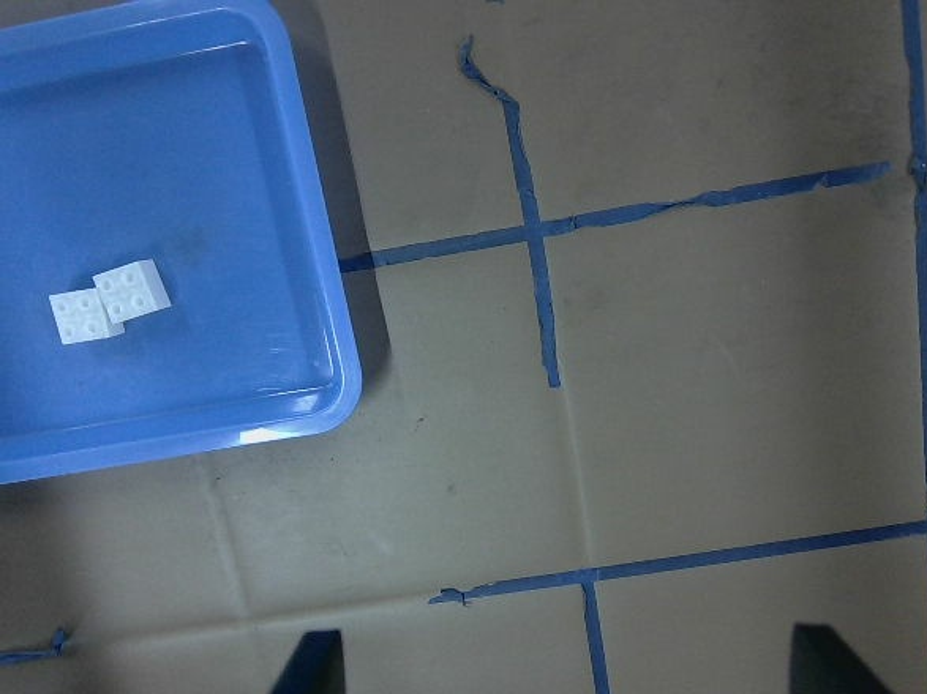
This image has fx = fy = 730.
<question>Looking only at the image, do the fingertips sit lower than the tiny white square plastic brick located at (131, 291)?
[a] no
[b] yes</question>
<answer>b</answer>
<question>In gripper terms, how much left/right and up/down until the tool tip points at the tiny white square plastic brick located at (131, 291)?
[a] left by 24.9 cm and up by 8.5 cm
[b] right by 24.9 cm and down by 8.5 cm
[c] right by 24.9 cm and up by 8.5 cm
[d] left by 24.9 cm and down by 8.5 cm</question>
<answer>a</answer>
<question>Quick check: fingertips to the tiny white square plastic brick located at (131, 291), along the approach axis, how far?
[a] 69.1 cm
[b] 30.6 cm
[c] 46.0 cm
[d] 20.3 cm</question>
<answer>b</answer>
